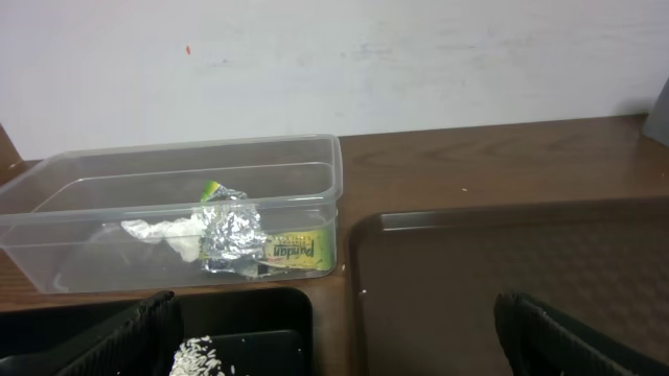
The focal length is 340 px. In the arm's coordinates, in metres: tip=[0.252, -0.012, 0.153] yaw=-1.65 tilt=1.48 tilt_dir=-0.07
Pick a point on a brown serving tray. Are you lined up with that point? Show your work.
Brown serving tray: at (575, 252)
Where the gripper would land, going straight down: below the picture
Gap right in the picture: about 0.230 m
Gap up in the picture: about 0.191 m
Picture right, in the arm's axes = (cos(yaw), sin(yaw)) = (cos(-1.65), sin(-1.65)) = (-0.079, -0.997)
Picture up, in the arm's axes = (-sin(yaw), cos(yaw)) = (0.997, -0.079)
Move = gap right * picture right + gap up * picture up = 0.230 * (-0.079, -0.997) + 0.191 * (0.997, -0.079) = (0.172, -0.244) m
Target = tip + move = (0.252, -0.012) + (0.172, -0.244) = (0.424, -0.256) m
Distance to move = sqrt(0.172^2 + (-0.244)^2) = 0.299 m
Lined up (within 0.02 m)? 0.299 >= 0.02, so no
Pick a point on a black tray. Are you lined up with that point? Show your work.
Black tray: at (254, 322)
Where the gripper would land, going straight down: below the picture
Gap right in the picture: about -0.073 m
Gap up in the picture: about 0.117 m
Picture right, in the arm's axes = (cos(yaw), sin(yaw)) = (cos(-1.65), sin(-1.65)) = (-0.079, -0.997)
Picture up, in the arm's axes = (-sin(yaw), cos(yaw)) = (0.997, -0.079)
Move = gap right * picture right + gap up * picture up = -0.073 * (-0.079, -0.997) + 0.117 * (0.997, -0.079) = (0.122, 0.064) m
Target = tip + move = (0.252, -0.012) + (0.122, 0.064) = (0.374, 0.052) m
Distance to move = sqrt(0.122^2 + 0.064^2) = 0.138 m
Lined up (within 0.02 m)? 0.138 >= 0.02, so no
